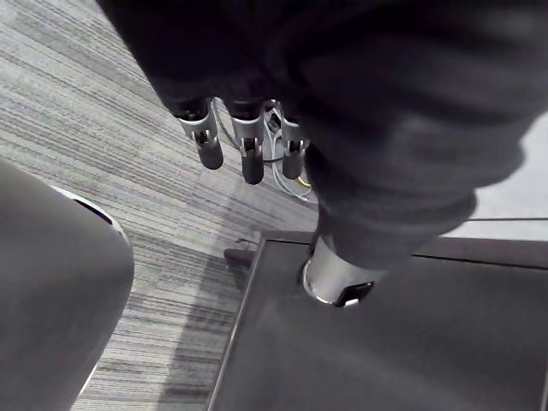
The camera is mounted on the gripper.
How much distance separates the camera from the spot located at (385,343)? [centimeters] I'd estimate 19.3 centimeters.
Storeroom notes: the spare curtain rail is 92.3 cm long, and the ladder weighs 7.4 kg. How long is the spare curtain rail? 92.3 cm
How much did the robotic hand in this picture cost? I can't tell its price from the photo.
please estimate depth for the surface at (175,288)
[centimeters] It's roughly 54.7 centimeters from the lens.
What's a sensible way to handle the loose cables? Lift them gently, without tugging.
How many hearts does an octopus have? An octopus has three hearts.
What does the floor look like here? Grey streaked carpet.
